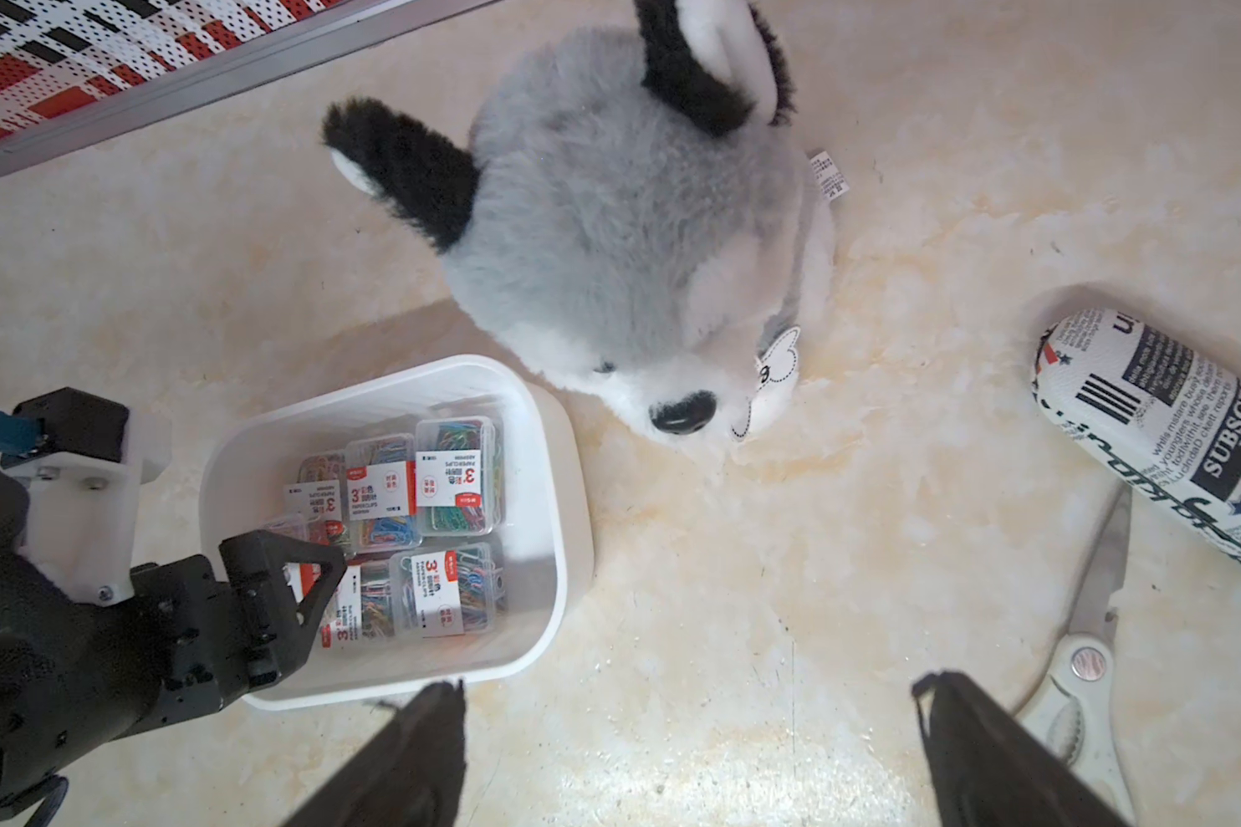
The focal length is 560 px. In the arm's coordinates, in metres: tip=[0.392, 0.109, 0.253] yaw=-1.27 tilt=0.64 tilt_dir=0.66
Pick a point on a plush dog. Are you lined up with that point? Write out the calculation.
Plush dog: pixel (621, 216)
Spot straight below the gripper: (798, 557)
Offset right in the picture ≈ -0.025 m
Offset up in the picture ≈ 0.098 m
Picture right, in the arm's axes = (cos(yaw), sin(yaw)) = (cos(-1.27), sin(-1.27)) = (0.296, -0.955)
Picture up, in the arm's axes = (-sin(yaw), cos(yaw)) = (0.955, 0.296)
Move = offset right × picture right + offset up × picture up = -0.025 × (0.296, -0.955) + 0.098 × (0.955, 0.296) = (0.086, 0.053) m
Goal = tip + move = (0.392, 0.109) + (0.086, 0.053) = (0.478, 0.162) m
Length of the move = √(0.086² + 0.053²) = 0.101 m
Lined up (within 0.02 m)? 0.101 ≥ 0.02, so no
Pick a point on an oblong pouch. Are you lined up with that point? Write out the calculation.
Oblong pouch: pixel (1209, 450)
Spot straight below the gripper: (798, 557)
Offset right in the picture ≈ 0.185 m
Offset up in the picture ≈ 0.054 m
Picture right, in the arm's axes = (cos(yaw), sin(yaw)) = (cos(-1.27), sin(-1.27)) = (0.296, -0.955)
Picture up, in the arm's axes = (-sin(yaw), cos(yaw)) = (0.955, 0.296)
Move = offset right × picture right + offset up × picture up = 0.185 × (0.296, -0.955) + 0.054 × (0.955, 0.296) = (0.106, -0.161) m
Goal = tip + move = (0.392, 0.109) + (0.106, -0.161) = (0.498, -0.052) m
Length of the move = √(0.106² + (-0.161)²) = 0.193 m
Lined up (within 0.02 m)? 0.193 ≥ 0.02, so no
